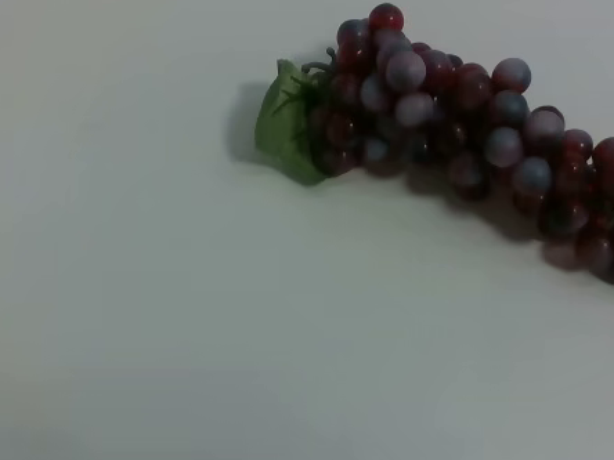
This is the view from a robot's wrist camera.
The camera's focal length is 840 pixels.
Are the camera and the point at (549,176) separated by more than 20 cm?
[a] No
[b] Yes
=> b
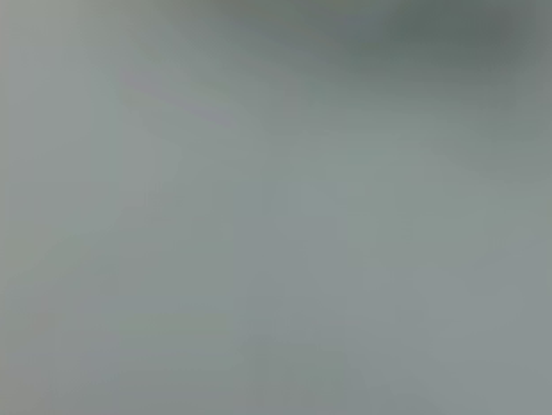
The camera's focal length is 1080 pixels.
Are the camera and the point at (211,367) separated by more than 70 cm?
[a] No
[b] Yes
=> a
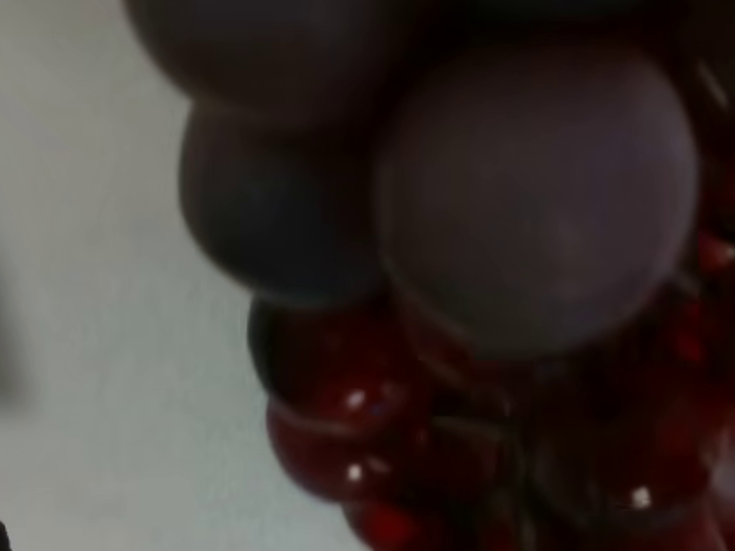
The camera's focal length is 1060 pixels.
Are the camera and the point at (452,93) separated by more than 4 cm?
[a] No
[b] Yes
=> b
